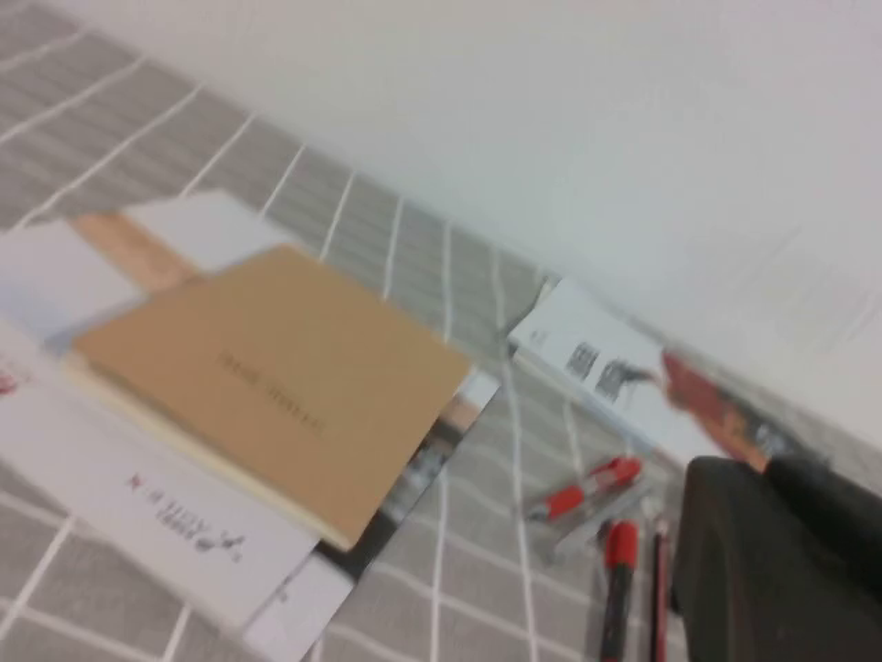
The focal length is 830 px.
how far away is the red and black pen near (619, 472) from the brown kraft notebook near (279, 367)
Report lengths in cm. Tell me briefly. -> 23.3 cm
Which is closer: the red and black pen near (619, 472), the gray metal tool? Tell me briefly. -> The gray metal tool sits closer.
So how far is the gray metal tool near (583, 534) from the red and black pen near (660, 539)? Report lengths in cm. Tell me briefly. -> ~6.6 cm
